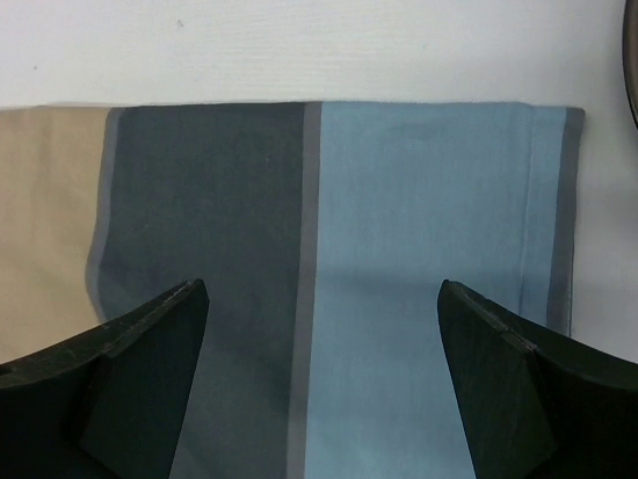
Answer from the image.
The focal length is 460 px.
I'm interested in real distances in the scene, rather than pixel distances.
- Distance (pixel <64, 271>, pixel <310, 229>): 140 mm
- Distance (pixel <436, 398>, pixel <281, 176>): 127 mm
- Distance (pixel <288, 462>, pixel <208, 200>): 136 mm
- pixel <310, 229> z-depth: 223 mm
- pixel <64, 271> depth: 250 mm
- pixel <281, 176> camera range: 226 mm
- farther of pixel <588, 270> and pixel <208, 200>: Pixel <208, 200>
